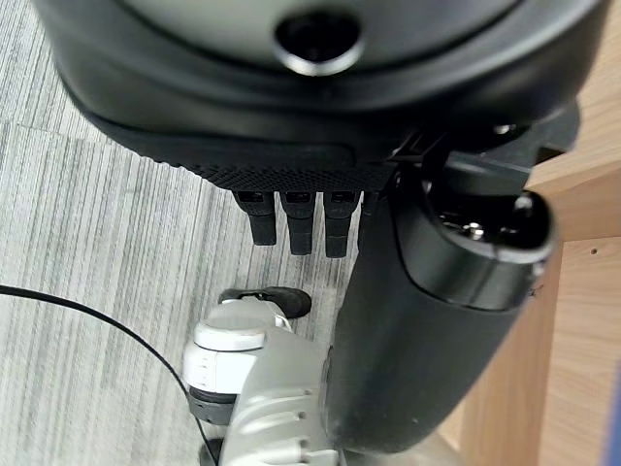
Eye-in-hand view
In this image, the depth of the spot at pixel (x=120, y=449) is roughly 57 centimeters.
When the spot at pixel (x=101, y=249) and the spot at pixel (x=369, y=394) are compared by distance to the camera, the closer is the spot at pixel (x=369, y=394).
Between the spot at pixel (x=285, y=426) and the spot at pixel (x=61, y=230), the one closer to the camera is the spot at pixel (x=285, y=426).
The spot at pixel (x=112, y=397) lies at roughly 57 centimeters from the camera.
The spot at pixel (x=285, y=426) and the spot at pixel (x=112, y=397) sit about 59 centimeters from each other.
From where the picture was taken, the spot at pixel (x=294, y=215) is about 16 centimeters away.
